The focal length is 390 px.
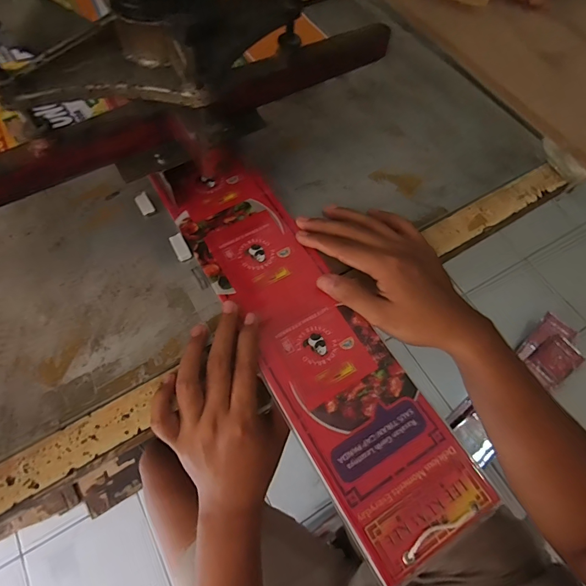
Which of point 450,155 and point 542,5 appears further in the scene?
point 542,5

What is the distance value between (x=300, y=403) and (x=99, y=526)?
1052 millimetres

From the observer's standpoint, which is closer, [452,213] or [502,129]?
[452,213]

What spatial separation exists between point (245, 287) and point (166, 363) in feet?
0.312

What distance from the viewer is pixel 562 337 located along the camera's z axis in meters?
1.280

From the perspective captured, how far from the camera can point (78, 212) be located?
398mm

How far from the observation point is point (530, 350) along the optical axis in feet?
4.079

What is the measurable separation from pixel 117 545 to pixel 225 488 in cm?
98.9

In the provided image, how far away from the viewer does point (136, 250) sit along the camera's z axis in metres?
0.376

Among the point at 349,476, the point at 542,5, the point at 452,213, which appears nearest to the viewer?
the point at 349,476

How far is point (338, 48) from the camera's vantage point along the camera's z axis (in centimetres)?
41.1

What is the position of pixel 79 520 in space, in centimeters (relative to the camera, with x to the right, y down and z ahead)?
(-56.8, 60.4, 104.5)

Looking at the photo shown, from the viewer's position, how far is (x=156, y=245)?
0.378m

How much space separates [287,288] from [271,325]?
0.040 m

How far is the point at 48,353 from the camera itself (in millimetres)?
333

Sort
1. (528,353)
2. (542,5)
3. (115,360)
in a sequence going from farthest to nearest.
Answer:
(528,353) > (542,5) > (115,360)

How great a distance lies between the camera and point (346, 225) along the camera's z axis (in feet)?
1.229

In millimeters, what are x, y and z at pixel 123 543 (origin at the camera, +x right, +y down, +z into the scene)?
(-456, 675, 1064)

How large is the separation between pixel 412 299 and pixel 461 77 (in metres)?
0.364

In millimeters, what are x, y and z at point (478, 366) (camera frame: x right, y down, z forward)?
(162, 64, 345)

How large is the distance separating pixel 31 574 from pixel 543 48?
153.4cm

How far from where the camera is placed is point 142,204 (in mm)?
395

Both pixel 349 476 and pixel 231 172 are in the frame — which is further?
pixel 231 172
